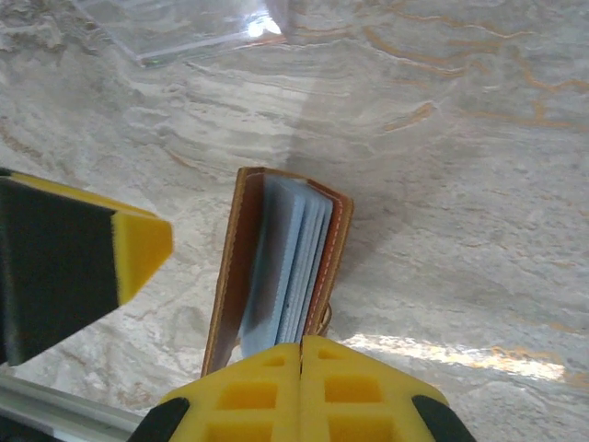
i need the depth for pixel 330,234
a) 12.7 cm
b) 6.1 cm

a) 12.7 cm

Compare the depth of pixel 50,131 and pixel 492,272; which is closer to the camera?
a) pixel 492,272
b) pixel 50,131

a) pixel 492,272

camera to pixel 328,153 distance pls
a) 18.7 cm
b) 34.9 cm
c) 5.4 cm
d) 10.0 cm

a) 18.7 cm

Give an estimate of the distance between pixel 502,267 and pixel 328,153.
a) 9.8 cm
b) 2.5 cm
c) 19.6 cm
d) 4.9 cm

a) 9.8 cm

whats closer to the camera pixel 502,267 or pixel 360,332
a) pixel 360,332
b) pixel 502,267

b) pixel 502,267

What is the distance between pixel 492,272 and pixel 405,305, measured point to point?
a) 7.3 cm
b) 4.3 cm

b) 4.3 cm

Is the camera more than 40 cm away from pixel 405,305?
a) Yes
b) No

b) No

